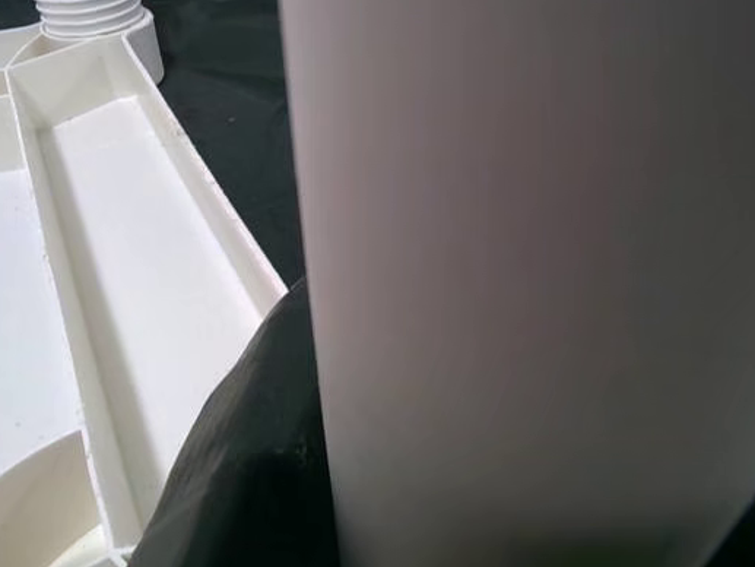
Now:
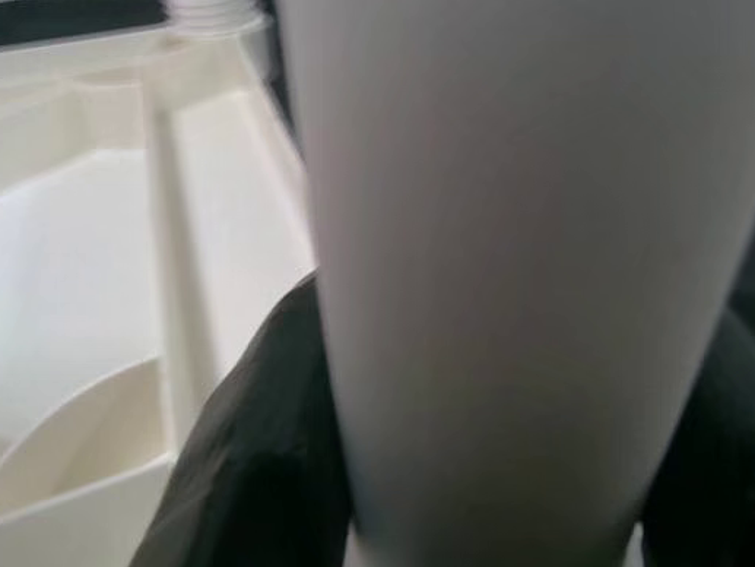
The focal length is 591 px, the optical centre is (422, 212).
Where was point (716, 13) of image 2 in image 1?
out of view
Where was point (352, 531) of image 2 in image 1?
out of view
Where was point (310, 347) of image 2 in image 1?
on the gripper
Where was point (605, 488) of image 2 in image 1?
out of view
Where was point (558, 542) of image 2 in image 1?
out of view
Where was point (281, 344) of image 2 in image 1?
on the gripper
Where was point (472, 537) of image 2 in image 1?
out of view
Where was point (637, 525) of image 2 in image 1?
out of view
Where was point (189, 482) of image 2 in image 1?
on the gripper
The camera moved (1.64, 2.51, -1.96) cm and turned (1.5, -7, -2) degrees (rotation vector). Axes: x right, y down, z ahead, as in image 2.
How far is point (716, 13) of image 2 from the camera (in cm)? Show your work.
In image 1: out of view, so can't triangulate
Depth ~ 4.6 cm
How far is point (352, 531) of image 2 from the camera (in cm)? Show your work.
In image 1: out of view, so can't triangulate
Depth ~ 6.7 cm
